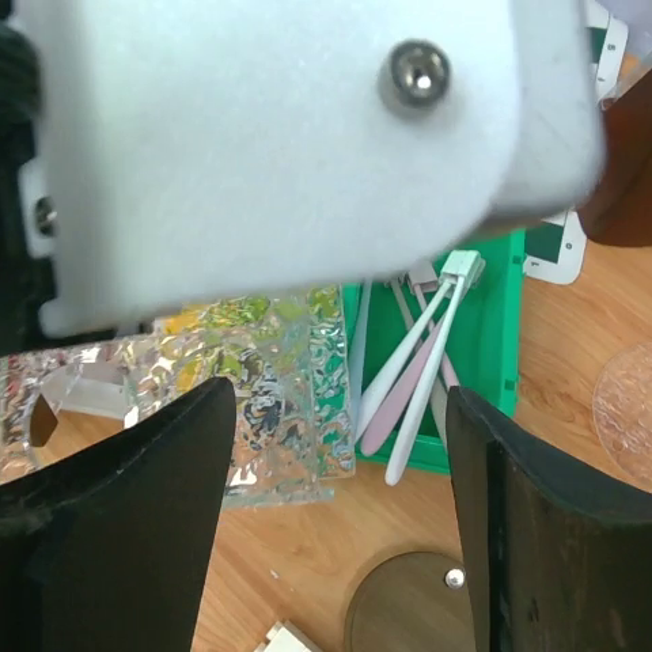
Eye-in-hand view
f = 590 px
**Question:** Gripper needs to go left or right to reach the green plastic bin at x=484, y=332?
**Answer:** Right

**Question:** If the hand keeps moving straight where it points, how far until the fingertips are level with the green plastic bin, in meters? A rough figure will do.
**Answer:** 0.19 m

